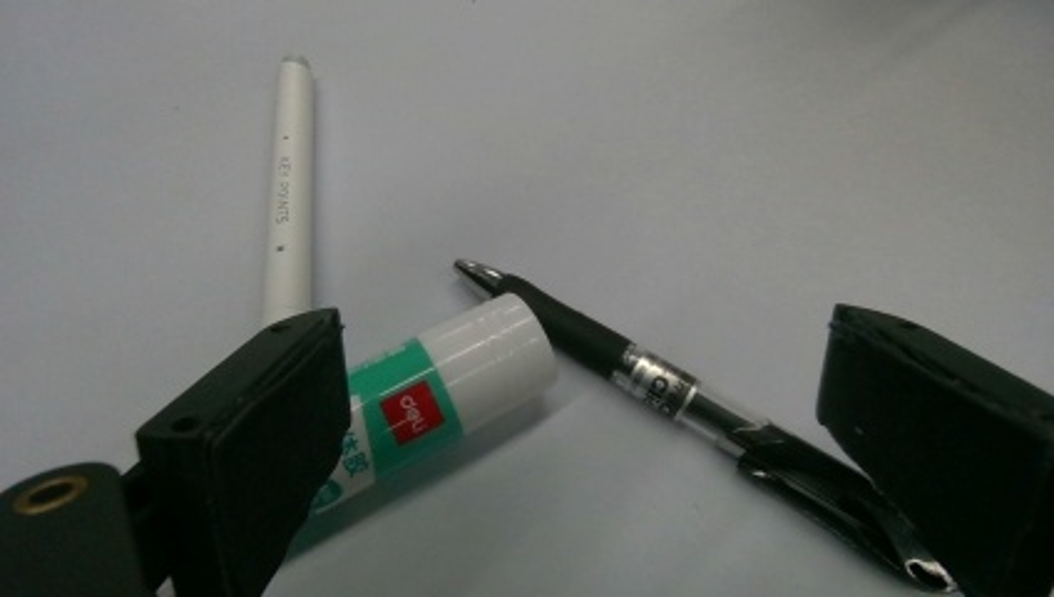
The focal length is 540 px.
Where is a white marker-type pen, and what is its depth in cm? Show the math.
Pixel: (287, 277)
Edges: (272, 190), (311, 190)
Apparent size = 311 − 272 = 39 px
True size ≈ 1.1 cm
Distance from the camera = focal length × true size / apparent size = 540 × 1.1 / 39 = 15.2 cm
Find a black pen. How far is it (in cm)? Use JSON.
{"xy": [821, 486], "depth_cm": 12.2}
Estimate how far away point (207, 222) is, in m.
0.170
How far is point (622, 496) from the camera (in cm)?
12.6
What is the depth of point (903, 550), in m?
0.115
